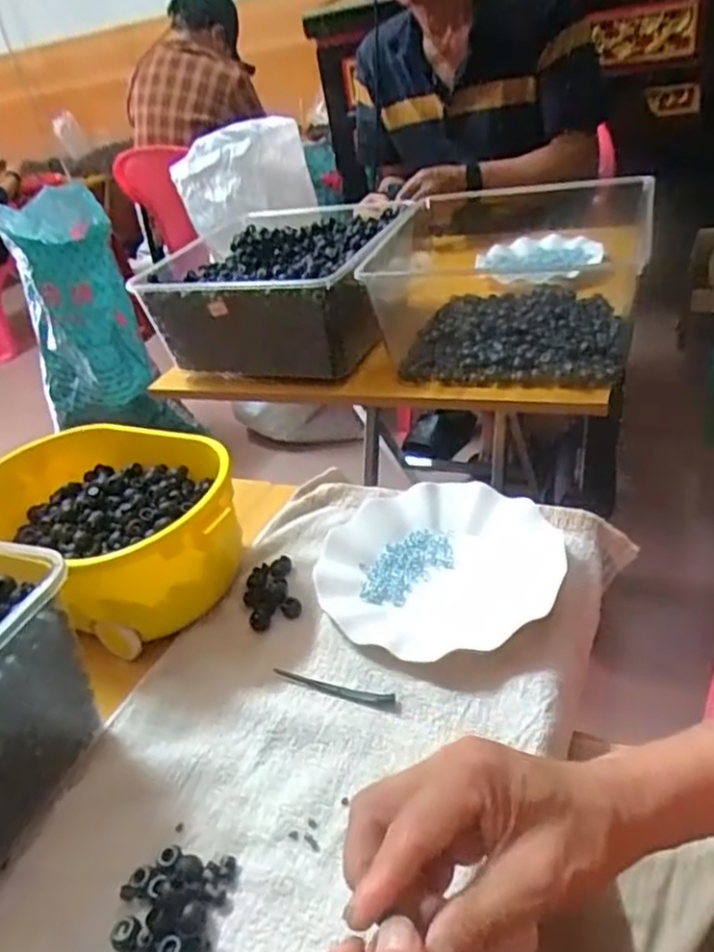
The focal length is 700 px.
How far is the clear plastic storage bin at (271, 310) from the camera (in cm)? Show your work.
Opposite edges: (128, 287), (410, 208)
Physical span parallel to the image plane ≈ 39.8 cm
Span in the image = √((410 − 128)² + (287 − 208)²) = 293 px
Distance = focal length × physical span ÷ span in the image = 700 × 39.8 ÷ 293 = 95.1 cm
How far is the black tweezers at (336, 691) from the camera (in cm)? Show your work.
Opposite edges: (275, 674), (396, 701)
Physical span parallel to the image plane ≈ 8.4 cm
Span in the image = √((396 − 275)² + (701 − 674)²) = 124 px
Distance = focal length × physical span ÷ span in the image = 700 × 8.4 ÷ 124 = 47.4 cm
